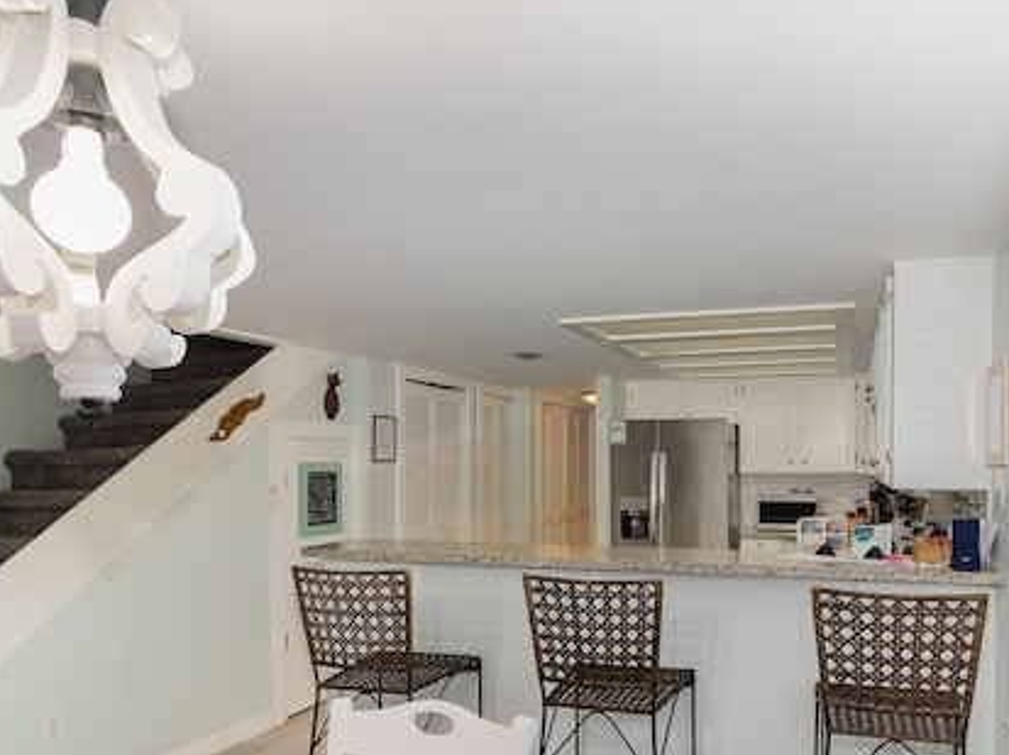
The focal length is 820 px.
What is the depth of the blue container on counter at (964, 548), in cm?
269.5
